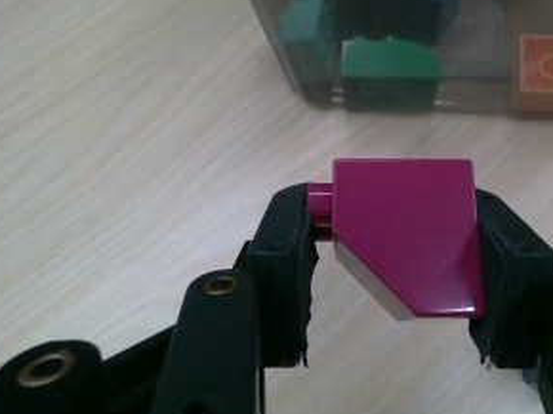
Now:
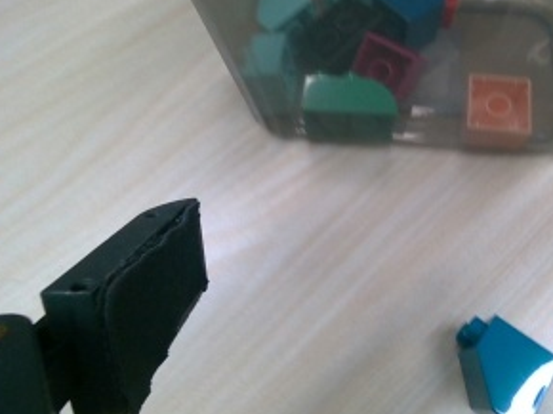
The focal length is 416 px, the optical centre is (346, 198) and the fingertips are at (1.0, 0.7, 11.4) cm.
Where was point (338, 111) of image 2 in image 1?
[378, 77]
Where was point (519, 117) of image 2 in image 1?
out of view
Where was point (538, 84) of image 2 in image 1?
out of view
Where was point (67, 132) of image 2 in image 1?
[106, 108]
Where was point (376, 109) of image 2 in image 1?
[418, 74]
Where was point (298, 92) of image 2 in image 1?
[336, 59]
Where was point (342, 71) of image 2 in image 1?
[381, 35]
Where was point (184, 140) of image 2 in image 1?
[220, 113]
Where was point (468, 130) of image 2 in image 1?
[520, 93]
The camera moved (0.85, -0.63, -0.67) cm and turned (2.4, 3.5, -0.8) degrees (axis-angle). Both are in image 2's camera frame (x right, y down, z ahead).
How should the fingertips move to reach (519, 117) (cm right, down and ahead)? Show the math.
In image 1: out of view, so can't triangulate
Estimated depth: about 19.8 cm
Right of the camera = (x - centre x) * depth / focal length = (519 - 346) * 19.8 / 416 = 8.2 cm
Down from the camera = (y - centre y) * depth / focal length = (117 - 198) * 19.8 / 416 = -3.9 cm
From the fingertips = (right, down, depth) - fingertips = (8.2, -3.9, 19.8) - (1.0, 0.7, 11.4) = (7.2, -4.6, 8.4) cm
If I closed now, would that point be between the fingertips? no
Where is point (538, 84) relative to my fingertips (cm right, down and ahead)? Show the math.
In image 1: out of view, so can't triangulate
Estimated depth: about 17.4 cm
Right of the camera = (x - centre x) * depth / focal length = (538 - 346) * 17.4 / 416 = 8.0 cm
Down from the camera = (y - centre y) * depth / focal length = (84 - 198) * 17.4 / 416 = -4.8 cm
From the fingertips = (right, down, depth) - fingertips = (8.0, -4.8, 17.4) - (1.0, 0.7, 11.4) = (7.0, -5.5, 6.0) cm
If I closed now, would that point be between the fingertips? no
